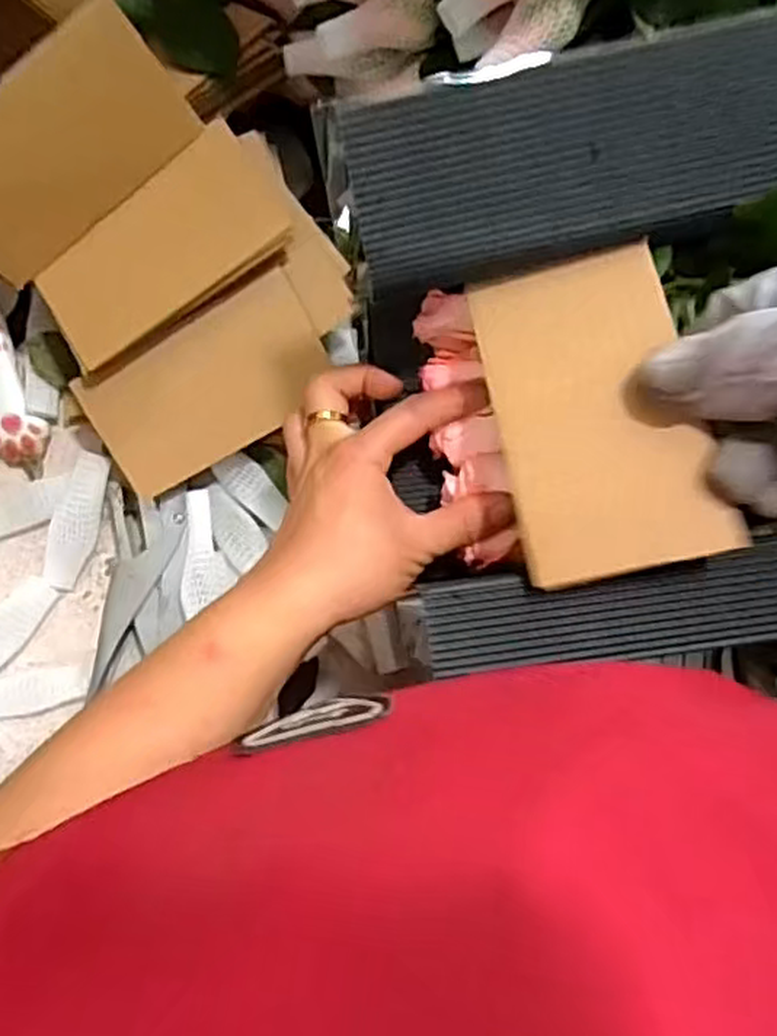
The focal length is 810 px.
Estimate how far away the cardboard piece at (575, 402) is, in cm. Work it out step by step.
Edges: (557, 265), (642, 569)
True size ≈ 12.8 cm
Size in pixels = √((642 - 557)² + (569 - 265)²) = 316 px
Depth = focal length × true size / size in pixels = 810 × 12.8 / 316 = 32.8 cm
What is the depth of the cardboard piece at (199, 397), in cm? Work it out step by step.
Edges: (105, 446), (313, 326)
True size ≈ 13.9 cm
Size in pixels = √((313 - 105)² + (446 - 326)²) = 240 px
Depth = focal length × true size / size in pixels = 810 × 13.9 / 240 = 46.9 cm
